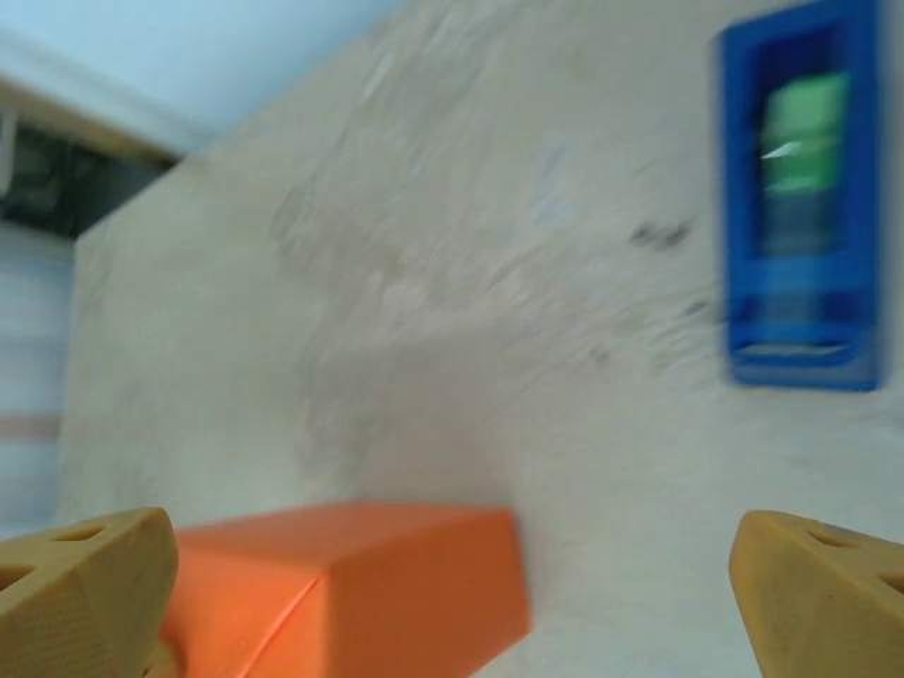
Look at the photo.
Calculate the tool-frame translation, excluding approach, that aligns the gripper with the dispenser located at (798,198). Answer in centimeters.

13.4 centimeters to the right and 2.3 centimeters up.

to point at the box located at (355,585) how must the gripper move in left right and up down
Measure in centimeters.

3.8 centimeters to the left and 11.3 centimeters down.

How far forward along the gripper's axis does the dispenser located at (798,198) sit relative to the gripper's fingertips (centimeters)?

15.0 centimeters.

